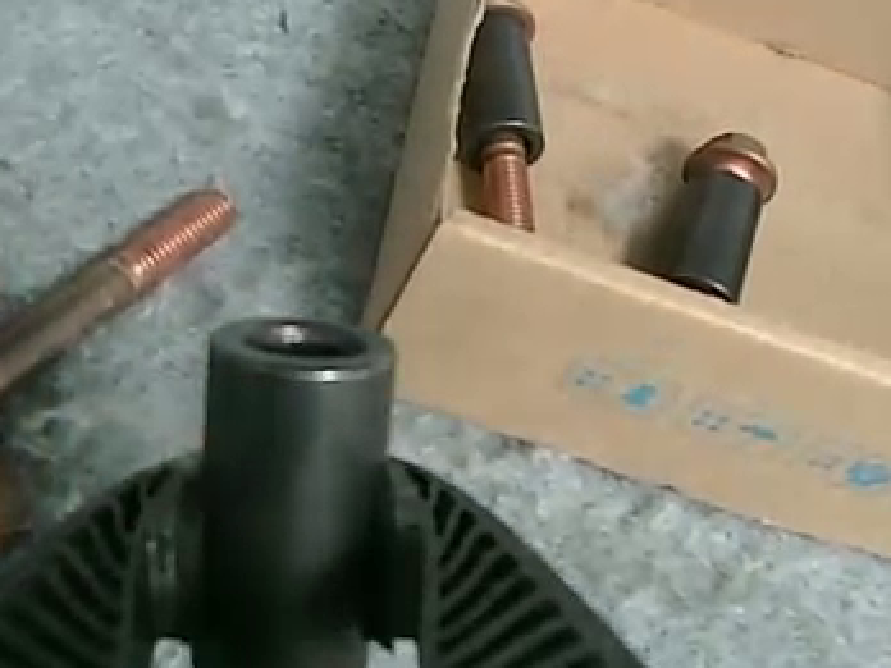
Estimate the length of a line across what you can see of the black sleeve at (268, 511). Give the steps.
Physical span ≈ 1.8 cm
Edges: (203, 508), (382, 518)
Apparent span = √((382 - 203)² + (518 - 508)²) = 179 px
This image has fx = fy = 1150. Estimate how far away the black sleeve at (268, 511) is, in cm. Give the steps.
Depth = focal length × physical span / apparent span = 1150 × 1.8 / 179 = 11.6 cm
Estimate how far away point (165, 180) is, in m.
0.23
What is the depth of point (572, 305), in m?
0.18
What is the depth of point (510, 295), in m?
0.18
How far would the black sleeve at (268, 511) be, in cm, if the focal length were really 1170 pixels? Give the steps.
Depth = focal length × physical span / apparent span = 1170 × 1.8 / 179 = 11.8 cm
